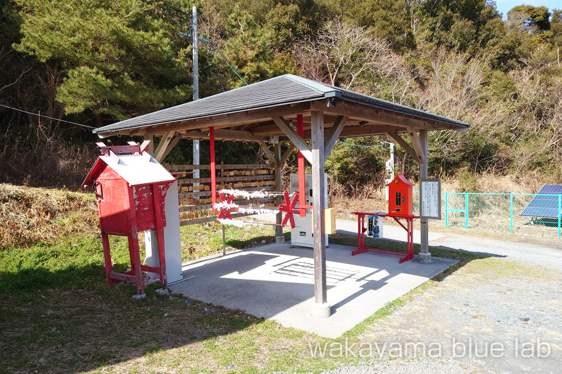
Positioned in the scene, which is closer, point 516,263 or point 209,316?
point 209,316

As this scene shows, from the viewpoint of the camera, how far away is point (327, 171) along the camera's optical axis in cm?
1625

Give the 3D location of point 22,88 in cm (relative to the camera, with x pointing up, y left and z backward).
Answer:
(318, 830, -1154)

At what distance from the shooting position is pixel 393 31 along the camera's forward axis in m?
20.0

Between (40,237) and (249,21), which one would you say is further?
(249,21)

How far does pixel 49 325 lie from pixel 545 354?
5079mm

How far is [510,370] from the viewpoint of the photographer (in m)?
3.01

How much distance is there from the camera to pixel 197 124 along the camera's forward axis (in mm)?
5477

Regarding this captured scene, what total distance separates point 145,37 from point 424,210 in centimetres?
868

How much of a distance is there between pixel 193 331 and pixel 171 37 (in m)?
11.4

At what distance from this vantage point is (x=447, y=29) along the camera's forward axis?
2194cm

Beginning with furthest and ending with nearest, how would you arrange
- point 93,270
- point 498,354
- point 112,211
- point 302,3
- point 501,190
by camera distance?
point 302,3 > point 501,190 > point 93,270 > point 112,211 > point 498,354

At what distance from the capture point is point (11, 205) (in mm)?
6926

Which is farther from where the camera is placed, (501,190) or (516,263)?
(501,190)

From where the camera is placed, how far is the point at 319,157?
412cm

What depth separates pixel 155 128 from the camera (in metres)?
5.98

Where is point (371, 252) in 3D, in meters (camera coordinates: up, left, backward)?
(-1.37, -1.90, -7.55)

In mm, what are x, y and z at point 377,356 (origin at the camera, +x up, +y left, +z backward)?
(-1554, -888, -3285)

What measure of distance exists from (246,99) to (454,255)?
17.7ft

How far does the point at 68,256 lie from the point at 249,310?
13.3 ft

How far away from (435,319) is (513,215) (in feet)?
34.2

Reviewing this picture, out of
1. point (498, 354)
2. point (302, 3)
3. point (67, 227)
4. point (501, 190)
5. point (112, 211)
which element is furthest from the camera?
point (302, 3)

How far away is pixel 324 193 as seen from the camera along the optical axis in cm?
449
